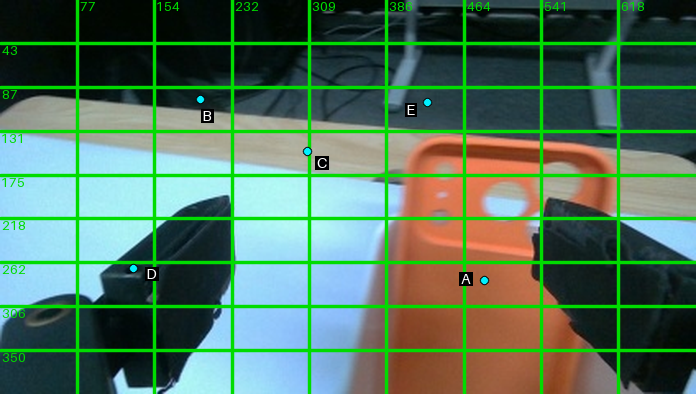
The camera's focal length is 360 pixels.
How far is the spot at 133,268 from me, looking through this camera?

approximately 63 mm

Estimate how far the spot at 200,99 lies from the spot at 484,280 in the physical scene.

approximately 1456 mm

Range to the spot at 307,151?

approximately 368 mm

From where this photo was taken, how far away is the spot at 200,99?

approximately 1399 mm

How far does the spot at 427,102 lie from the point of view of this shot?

approximately 1410 mm

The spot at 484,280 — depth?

approximately 159 mm

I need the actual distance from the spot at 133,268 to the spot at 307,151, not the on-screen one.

approximately 311 mm

